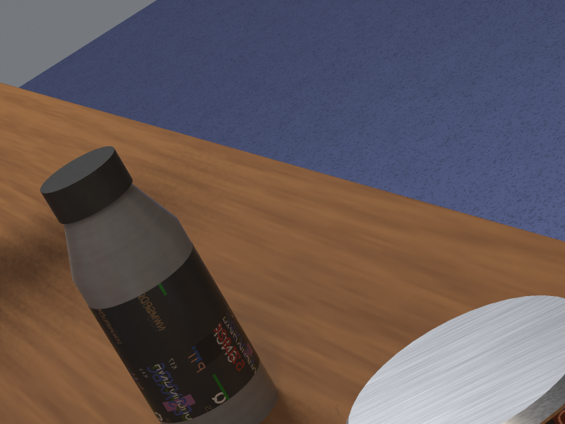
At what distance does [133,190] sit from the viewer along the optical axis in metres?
0.630

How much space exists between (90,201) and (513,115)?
2408mm

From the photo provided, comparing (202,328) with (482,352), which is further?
(202,328)

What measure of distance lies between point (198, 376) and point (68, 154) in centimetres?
51.3

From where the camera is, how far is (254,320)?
735mm

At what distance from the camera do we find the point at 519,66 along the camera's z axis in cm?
318.4

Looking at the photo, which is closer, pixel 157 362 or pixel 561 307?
pixel 561 307

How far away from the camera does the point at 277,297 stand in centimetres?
74.5

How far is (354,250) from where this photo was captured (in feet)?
2.453

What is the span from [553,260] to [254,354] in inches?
4.46

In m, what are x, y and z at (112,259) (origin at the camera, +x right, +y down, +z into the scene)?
(-0.059, 0.017, 0.620)

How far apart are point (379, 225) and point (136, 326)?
6.46 inches

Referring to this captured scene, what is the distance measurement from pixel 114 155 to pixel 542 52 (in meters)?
2.626

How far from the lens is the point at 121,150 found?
3.519 feet

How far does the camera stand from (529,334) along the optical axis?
523 mm

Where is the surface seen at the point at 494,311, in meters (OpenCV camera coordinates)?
(0.065, 0.031, 0.548)

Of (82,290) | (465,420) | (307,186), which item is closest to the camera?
(465,420)

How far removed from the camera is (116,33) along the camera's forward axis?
5.188 metres

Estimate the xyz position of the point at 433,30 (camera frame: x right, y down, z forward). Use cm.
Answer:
(30.7, -36.8, 363.5)

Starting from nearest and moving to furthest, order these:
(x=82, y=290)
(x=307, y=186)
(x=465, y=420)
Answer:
(x=465, y=420), (x=82, y=290), (x=307, y=186)

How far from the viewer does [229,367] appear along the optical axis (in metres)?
0.640

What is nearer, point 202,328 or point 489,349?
point 489,349

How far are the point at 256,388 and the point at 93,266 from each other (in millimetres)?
76
